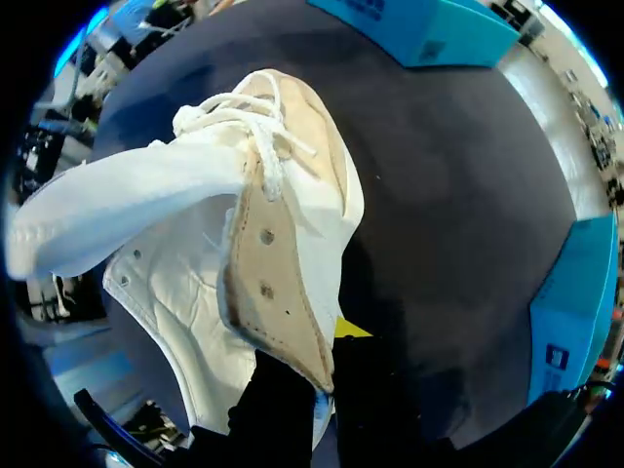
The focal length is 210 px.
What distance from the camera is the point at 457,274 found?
19.1cm

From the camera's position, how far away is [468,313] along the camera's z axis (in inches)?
7.42

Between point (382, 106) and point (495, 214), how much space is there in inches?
7.72

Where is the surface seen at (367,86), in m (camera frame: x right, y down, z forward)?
(0.053, -0.197, 0.206)

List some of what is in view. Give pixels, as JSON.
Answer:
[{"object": "shoe", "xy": [184, 253]}]

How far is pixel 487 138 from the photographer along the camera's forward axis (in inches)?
7.90

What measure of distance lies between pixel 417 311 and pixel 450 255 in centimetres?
7.0

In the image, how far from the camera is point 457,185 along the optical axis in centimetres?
19.7

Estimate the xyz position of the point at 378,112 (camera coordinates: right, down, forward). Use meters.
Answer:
(0.063, -0.150, 0.203)

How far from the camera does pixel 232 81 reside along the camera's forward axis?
0.690 ft

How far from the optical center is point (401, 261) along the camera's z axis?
19.3 centimetres

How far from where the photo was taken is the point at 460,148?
0.200 m

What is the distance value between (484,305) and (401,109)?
263mm

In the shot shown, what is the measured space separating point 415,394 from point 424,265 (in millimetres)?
168

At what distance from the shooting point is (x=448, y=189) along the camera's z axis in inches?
7.75
